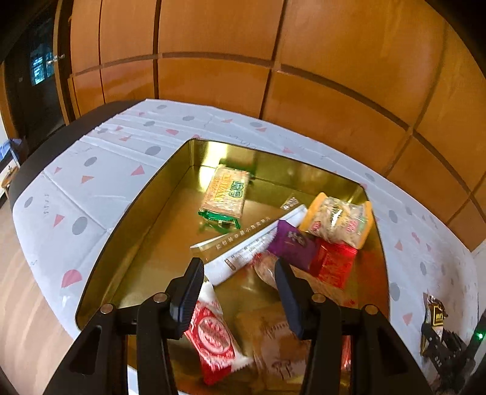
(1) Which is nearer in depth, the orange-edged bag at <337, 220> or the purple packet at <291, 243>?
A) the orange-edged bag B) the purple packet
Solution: B
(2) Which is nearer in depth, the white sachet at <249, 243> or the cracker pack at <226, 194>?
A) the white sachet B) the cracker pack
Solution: A
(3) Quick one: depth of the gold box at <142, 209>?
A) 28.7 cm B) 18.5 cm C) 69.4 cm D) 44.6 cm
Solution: B
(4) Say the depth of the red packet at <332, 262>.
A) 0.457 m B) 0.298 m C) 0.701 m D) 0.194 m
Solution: D
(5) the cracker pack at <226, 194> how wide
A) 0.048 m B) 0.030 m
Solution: A
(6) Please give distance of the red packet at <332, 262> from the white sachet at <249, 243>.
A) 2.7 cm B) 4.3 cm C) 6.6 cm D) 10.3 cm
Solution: D
